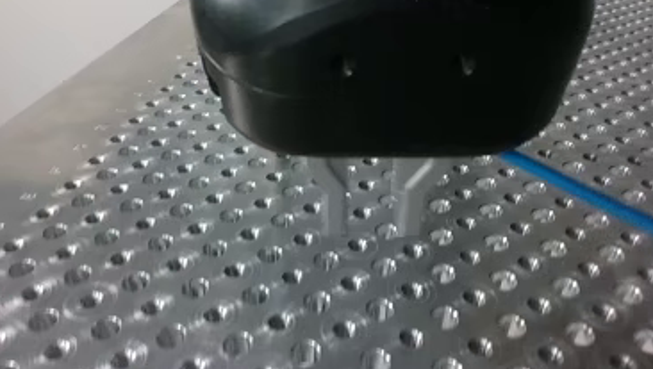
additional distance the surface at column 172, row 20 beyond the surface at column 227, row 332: 0.26 metres
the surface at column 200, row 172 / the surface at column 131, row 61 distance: 0.15 metres
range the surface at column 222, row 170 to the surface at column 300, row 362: 0.11 metres
